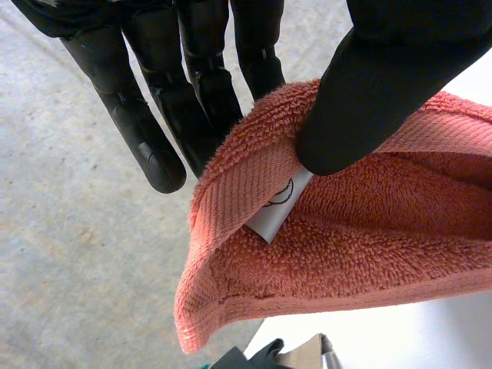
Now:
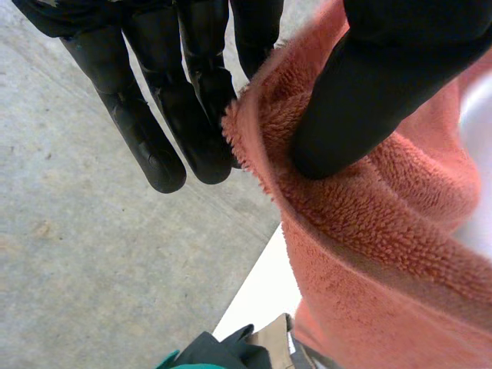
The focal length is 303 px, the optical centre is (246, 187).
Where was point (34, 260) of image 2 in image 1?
[78, 265]
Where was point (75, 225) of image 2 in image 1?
[116, 233]
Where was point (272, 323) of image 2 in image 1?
[306, 343]
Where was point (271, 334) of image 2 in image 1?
[305, 355]
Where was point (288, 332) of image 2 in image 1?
[323, 355]
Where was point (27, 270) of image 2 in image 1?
[72, 274]
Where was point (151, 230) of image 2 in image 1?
[187, 239]
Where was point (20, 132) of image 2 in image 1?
[70, 144]
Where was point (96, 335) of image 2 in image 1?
[132, 342]
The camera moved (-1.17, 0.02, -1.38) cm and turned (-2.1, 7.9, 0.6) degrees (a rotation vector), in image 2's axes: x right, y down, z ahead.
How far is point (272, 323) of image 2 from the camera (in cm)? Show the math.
Match in image 1: (306, 343)
Lens distortion: small
With the camera's turn undone = (306, 343) rotated by (2.1, -7.9, -0.6) degrees = (264, 326)
Shift in x = 264 - 272 = -8 px, too small to triangulate
Depth: about 46.2 cm
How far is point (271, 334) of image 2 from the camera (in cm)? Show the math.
Match in image 1: (305, 355)
Lens distortion: small
With the camera's turn undone = (305, 355) rotated by (2.1, -7.9, -0.6) degrees = (263, 338)
Shift in x = 263 - 271 = -8 px, too small to triangulate
Depth: about 43.1 cm
